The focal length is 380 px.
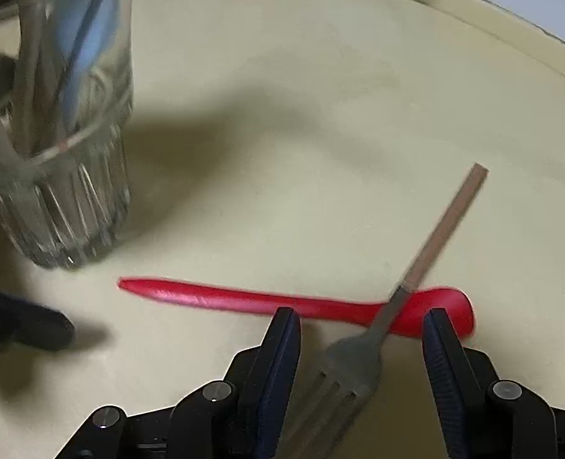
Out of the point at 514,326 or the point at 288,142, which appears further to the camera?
the point at 288,142

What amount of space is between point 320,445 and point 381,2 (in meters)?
0.505

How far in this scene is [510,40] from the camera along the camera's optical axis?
1.377 ft

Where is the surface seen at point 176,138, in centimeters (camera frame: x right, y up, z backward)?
(-6.1, 5.0, -20.7)

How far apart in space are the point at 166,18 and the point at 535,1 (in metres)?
0.467

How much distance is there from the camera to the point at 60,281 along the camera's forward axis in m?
0.143

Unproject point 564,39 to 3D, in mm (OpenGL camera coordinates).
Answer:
(376, 269, -375)

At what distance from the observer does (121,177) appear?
0.496 ft

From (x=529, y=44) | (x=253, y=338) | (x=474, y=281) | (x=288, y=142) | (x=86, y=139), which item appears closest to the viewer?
(x=86, y=139)

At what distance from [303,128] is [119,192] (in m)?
0.118

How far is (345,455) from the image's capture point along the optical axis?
11.3cm

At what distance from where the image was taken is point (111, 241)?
0.156 metres

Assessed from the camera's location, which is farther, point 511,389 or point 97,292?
point 97,292

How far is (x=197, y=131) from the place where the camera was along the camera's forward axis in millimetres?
213

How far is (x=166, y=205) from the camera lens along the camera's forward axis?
0.176m

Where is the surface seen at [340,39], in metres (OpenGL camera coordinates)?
(0.048, 0.176, -0.323)

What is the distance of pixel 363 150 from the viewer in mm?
218

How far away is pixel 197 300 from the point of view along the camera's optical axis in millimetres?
145

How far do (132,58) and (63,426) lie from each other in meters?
0.258

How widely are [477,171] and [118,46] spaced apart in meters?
0.212

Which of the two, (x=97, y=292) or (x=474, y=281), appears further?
(x=474, y=281)

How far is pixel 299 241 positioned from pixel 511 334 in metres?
0.106

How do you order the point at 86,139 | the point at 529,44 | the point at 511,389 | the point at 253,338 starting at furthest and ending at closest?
the point at 529,44 > the point at 253,338 > the point at 86,139 > the point at 511,389
